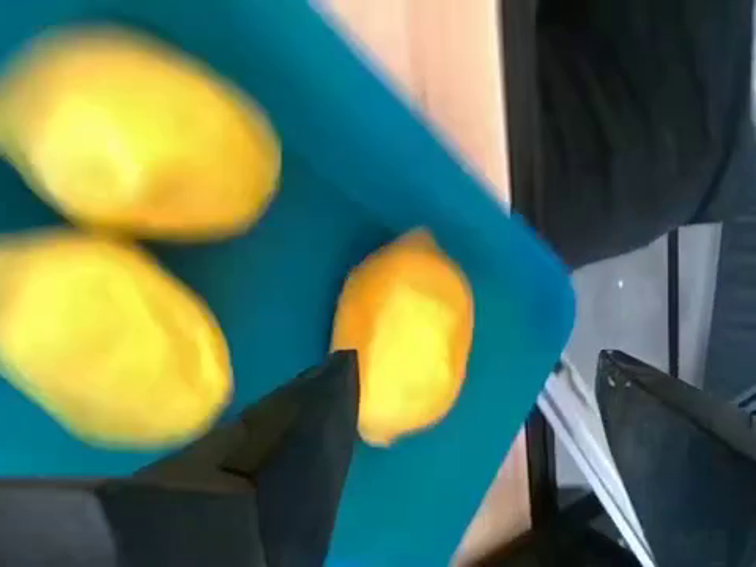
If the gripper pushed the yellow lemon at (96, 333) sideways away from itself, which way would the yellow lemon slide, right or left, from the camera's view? left
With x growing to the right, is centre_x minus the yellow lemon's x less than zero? no
